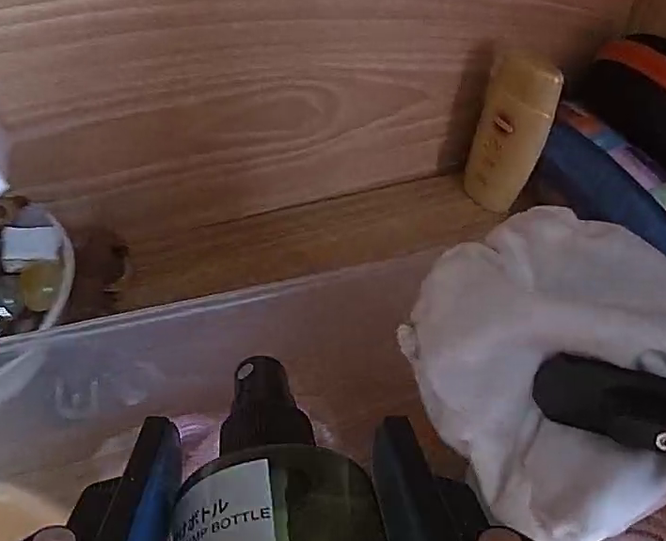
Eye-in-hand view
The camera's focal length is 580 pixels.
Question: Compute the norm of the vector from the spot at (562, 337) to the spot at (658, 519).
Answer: They're about 7.7 cm apart.

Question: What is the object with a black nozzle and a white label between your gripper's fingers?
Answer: A spray bottle

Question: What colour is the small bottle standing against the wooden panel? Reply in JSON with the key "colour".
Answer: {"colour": "yellow"}

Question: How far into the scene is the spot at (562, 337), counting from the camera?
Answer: 13.5 cm, roughly.

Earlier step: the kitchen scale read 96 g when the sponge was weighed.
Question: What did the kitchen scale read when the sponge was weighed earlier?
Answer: The kitchen scale read 96 g.

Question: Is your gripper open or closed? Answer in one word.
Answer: Open

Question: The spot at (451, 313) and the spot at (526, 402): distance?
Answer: 3.0 cm

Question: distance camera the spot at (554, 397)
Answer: Depth: 13.4 cm.

